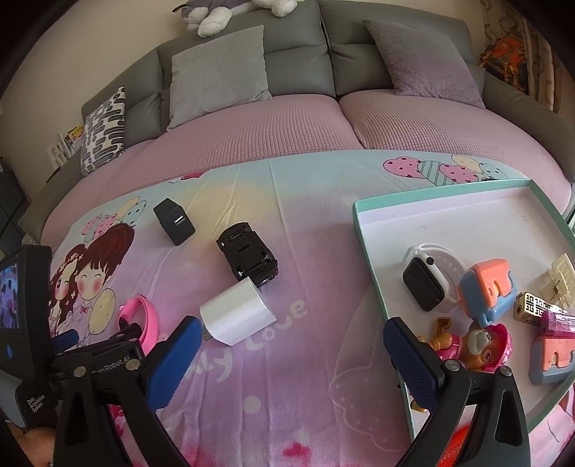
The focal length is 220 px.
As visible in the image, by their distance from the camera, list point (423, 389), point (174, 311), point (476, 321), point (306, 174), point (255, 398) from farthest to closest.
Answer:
1. point (306, 174)
2. point (174, 311)
3. point (255, 398)
4. point (476, 321)
5. point (423, 389)

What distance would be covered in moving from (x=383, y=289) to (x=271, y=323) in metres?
0.090

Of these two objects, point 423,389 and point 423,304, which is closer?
point 423,389

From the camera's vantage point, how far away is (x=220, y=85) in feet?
1.858

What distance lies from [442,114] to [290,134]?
1.329ft

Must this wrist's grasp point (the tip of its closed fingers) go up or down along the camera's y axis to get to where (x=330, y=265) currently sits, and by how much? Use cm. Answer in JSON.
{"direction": "up", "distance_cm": 2.7}

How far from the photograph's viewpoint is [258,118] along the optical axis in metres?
0.470

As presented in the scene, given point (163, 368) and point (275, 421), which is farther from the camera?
point (275, 421)

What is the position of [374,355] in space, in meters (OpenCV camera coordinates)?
(0.057, 0.070, 0.133)

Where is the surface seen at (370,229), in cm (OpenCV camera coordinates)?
(7.4, -2.3, 19.6)

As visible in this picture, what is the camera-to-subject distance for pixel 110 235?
0.282 metres

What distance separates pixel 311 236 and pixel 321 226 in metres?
0.015

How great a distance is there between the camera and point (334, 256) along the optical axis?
189mm

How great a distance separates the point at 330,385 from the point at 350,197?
0.606 ft

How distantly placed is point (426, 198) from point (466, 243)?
0.197 ft

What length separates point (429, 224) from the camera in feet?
0.609

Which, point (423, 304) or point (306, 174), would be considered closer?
point (423, 304)

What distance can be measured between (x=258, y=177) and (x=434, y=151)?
0.333 meters

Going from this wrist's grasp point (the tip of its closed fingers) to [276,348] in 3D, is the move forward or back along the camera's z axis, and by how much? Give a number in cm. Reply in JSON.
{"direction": "forward", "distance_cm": 2.1}

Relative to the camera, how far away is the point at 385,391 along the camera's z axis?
4.58 inches

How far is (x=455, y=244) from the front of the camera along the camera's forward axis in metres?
0.166

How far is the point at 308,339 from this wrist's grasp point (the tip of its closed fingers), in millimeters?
35

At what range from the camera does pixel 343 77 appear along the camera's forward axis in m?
0.634

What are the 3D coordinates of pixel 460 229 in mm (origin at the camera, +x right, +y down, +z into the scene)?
(170, -25, 173)

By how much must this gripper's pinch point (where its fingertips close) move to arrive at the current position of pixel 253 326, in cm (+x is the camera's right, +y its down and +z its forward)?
(-2.8, 1.5, 2.0)

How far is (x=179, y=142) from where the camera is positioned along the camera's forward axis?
19.51 inches

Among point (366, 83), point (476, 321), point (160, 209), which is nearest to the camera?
point (476, 321)
